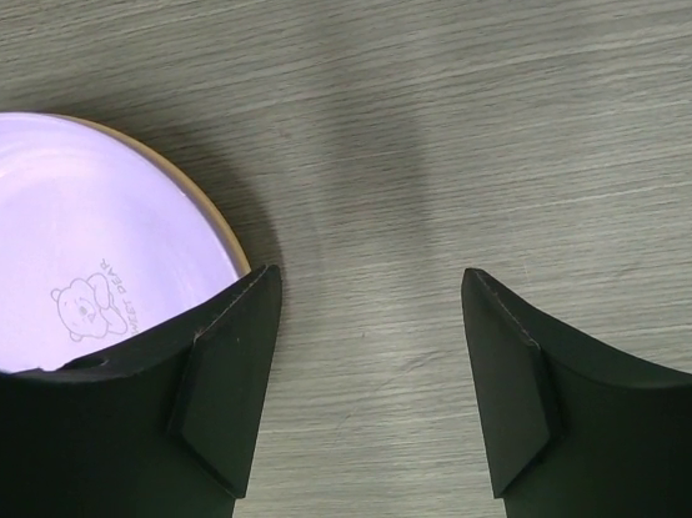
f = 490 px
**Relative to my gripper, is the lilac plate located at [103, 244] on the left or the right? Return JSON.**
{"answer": "left"}

